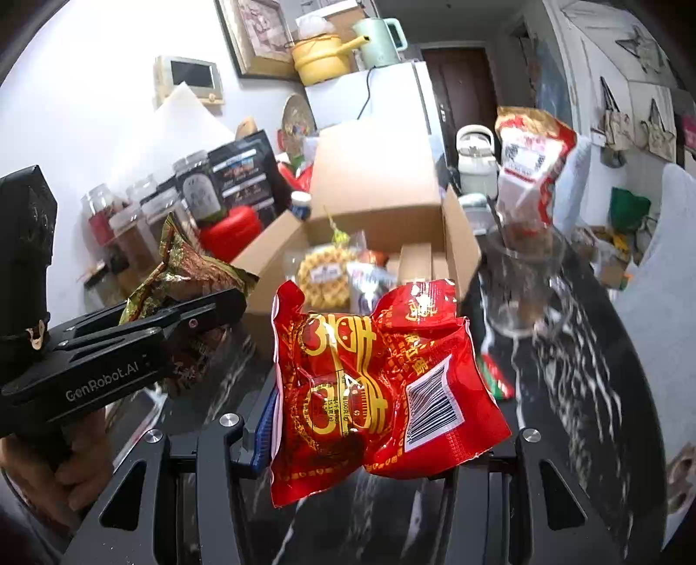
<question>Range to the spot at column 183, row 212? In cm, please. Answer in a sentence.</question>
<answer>Along the camera's viewing axis, the spot at column 183, row 212 is 31.9 centimetres out.</answer>
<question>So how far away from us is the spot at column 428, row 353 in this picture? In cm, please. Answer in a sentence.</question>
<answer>The spot at column 428, row 353 is at a depth of 9.1 centimetres.</answer>
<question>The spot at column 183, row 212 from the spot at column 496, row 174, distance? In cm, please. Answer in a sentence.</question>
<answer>The 3D distance between the spot at column 183, row 212 and the spot at column 496, row 174 comes to 65.6 centimetres.</answer>
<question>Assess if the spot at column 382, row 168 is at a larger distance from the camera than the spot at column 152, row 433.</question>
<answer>Yes</answer>
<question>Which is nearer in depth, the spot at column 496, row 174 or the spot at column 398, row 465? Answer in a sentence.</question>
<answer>Looking at the spot at column 496, row 174 and the spot at column 398, row 465, what sits nearer the lens is the spot at column 398, row 465.</answer>
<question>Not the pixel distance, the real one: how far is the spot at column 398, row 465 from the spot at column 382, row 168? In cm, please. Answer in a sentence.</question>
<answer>distance from the spot at column 398, row 465 to the spot at column 382, row 168 is roughly 45.5 centimetres</answer>
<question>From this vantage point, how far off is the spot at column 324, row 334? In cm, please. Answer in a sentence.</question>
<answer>From the lens, the spot at column 324, row 334 is about 10.1 centimetres away.</answer>
